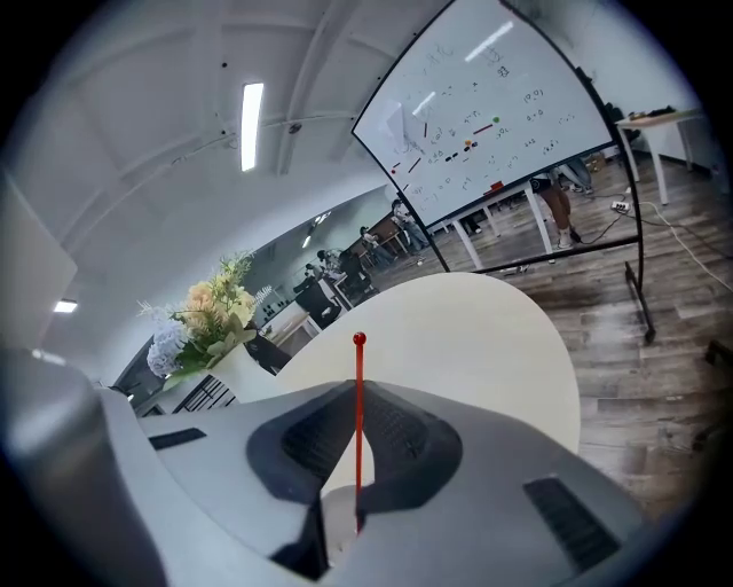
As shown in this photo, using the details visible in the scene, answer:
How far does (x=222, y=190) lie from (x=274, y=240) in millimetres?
1385

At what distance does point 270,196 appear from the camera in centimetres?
277.7

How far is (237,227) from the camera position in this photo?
2.441m

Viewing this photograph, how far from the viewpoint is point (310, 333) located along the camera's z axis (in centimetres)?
282.6

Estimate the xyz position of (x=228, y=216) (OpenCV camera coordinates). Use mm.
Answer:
(-2334, -1358, 2365)

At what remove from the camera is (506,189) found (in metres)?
0.636

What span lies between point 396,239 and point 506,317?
421.7 centimetres

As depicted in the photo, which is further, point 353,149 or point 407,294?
point 353,149

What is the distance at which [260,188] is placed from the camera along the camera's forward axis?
2673mm

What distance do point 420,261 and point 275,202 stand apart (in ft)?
10.030

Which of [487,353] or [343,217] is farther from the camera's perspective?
[343,217]

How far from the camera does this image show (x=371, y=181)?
4.076 metres

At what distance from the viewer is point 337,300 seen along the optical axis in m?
3.064

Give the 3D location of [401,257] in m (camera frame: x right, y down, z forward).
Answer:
(0.928, -0.951, 4.238)

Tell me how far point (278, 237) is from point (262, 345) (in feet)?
6.820

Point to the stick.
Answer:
(357, 413)

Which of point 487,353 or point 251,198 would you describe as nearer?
point 487,353

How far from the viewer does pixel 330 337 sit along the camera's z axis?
787 millimetres
